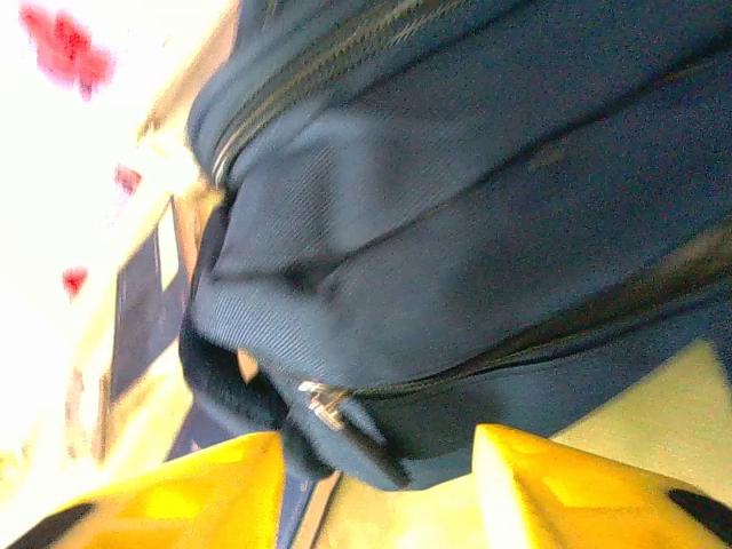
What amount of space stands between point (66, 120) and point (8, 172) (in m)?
0.104

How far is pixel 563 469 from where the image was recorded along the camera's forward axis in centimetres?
7.0

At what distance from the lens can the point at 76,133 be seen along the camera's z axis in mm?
625

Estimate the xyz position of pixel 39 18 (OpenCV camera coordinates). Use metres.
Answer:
(-0.437, -0.340, 0.586)

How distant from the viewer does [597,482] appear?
7.0cm

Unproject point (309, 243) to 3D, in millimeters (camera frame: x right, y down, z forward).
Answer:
(-15, -8, 113)

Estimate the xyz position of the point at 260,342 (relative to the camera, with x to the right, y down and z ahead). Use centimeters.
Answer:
(-3.0, 1.8, 12.1)

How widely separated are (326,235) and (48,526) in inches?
2.95

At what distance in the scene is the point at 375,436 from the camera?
0.131m

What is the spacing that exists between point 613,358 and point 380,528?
14.6 centimetres

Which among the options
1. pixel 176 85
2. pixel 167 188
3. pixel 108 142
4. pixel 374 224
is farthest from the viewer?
pixel 108 142

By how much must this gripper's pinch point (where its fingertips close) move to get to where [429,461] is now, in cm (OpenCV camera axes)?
(1.7, 2.0, 4.2)

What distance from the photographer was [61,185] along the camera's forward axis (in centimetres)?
61.7

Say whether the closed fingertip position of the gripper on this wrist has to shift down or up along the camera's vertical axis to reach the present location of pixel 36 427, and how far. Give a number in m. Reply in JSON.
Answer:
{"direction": "down", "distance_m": 0.129}

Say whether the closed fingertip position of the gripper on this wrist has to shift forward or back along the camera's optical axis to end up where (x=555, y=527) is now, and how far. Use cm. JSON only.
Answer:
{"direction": "back", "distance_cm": 3.7}

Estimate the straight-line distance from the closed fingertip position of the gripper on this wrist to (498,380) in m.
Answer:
0.045

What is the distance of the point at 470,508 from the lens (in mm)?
190

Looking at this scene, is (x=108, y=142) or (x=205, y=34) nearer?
(x=205, y=34)

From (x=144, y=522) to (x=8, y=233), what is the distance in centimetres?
68.8

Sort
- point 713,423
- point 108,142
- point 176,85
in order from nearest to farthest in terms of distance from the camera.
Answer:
1. point 713,423
2. point 176,85
3. point 108,142

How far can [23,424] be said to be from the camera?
501mm

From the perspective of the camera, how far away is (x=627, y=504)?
0.062 metres

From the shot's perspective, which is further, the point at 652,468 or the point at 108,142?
the point at 108,142

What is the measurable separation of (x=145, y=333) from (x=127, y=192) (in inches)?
14.54

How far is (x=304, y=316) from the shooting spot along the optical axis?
4.38 inches

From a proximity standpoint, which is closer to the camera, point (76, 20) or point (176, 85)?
point (176, 85)
